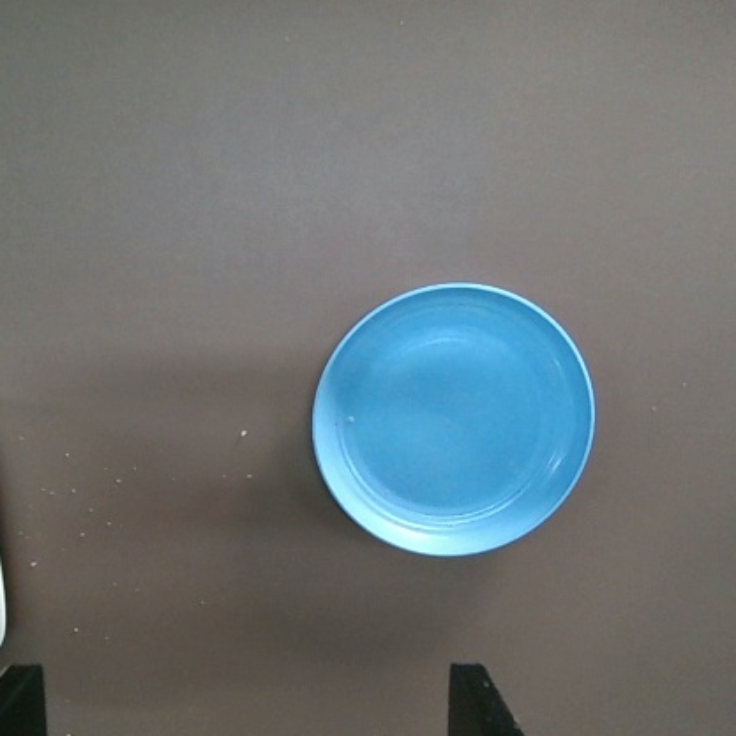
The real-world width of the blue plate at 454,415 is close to 19.8cm.
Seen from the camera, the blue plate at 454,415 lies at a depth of 50.2cm.
